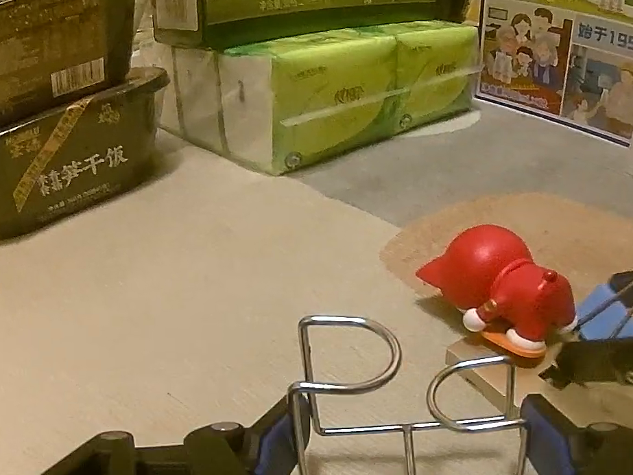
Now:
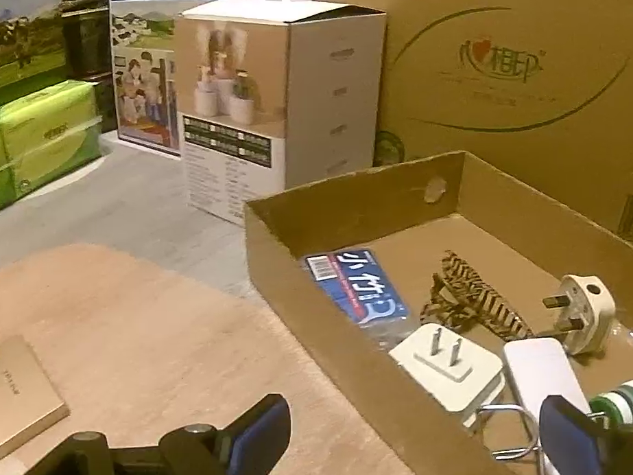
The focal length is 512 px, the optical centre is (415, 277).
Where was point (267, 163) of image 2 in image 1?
out of view
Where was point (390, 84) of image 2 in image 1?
out of view
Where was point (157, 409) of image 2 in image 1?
out of view
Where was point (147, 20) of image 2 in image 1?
out of view
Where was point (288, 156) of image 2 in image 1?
out of view
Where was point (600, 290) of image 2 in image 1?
out of view
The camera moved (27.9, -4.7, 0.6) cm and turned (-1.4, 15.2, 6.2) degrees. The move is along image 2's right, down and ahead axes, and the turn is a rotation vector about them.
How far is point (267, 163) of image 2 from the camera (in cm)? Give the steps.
In image 1: out of view, so can't triangulate
Depth by eye ≈ 37.5 cm
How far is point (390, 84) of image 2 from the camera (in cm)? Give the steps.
In image 1: out of view, so can't triangulate
Depth by eye ≈ 44.8 cm
